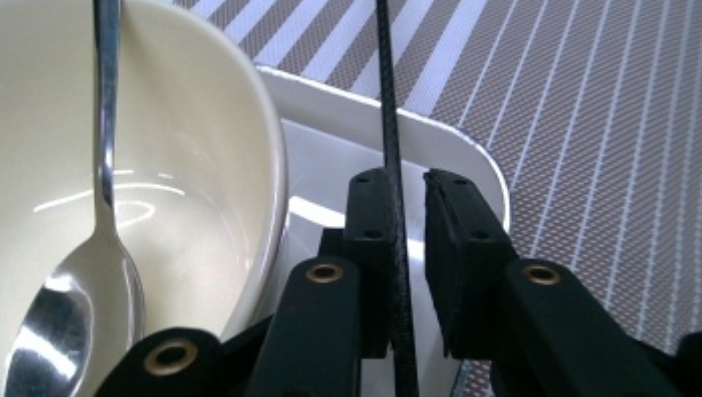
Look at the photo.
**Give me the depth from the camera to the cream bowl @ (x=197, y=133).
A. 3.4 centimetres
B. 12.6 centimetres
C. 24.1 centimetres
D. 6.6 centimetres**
B. 12.6 centimetres

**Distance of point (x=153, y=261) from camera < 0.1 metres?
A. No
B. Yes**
A. No

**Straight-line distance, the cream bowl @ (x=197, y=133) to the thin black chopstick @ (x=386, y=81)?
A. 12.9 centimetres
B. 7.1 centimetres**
B. 7.1 centimetres

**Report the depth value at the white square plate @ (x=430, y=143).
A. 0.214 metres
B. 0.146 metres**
B. 0.146 metres

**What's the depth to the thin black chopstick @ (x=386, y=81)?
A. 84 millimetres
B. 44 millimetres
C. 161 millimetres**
C. 161 millimetres

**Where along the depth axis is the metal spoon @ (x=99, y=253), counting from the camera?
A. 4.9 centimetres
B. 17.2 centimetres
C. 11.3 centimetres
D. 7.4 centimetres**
C. 11.3 centimetres

